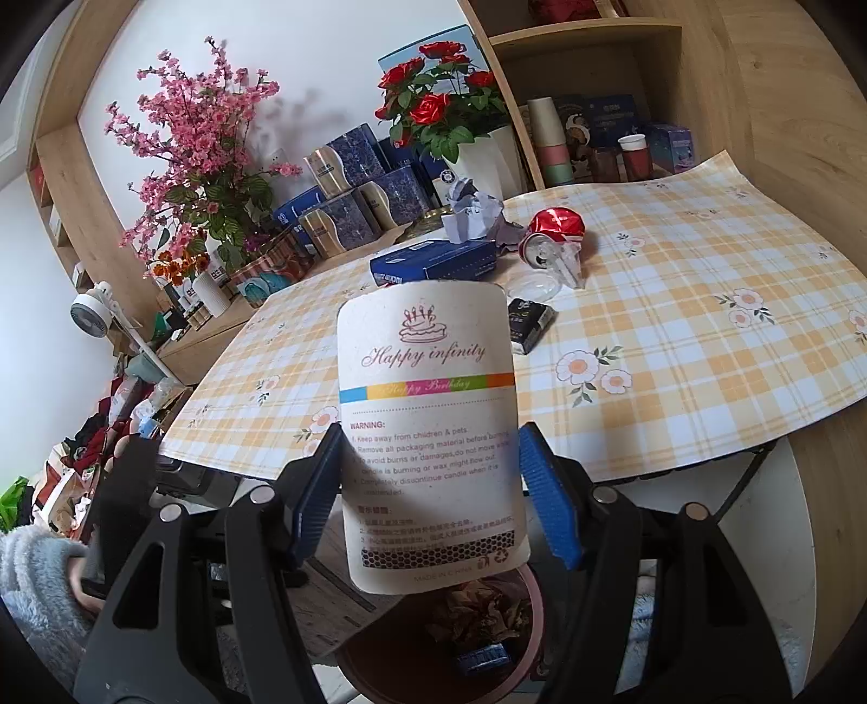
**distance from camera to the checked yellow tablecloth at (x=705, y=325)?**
~23.4 cm.

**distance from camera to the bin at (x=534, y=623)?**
~23.6 cm.

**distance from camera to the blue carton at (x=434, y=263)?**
~38.0 cm.

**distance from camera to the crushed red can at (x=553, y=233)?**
~36.6 cm.

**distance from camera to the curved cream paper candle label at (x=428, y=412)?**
~10.4 cm.

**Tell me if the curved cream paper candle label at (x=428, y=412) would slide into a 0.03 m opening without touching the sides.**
Nope.

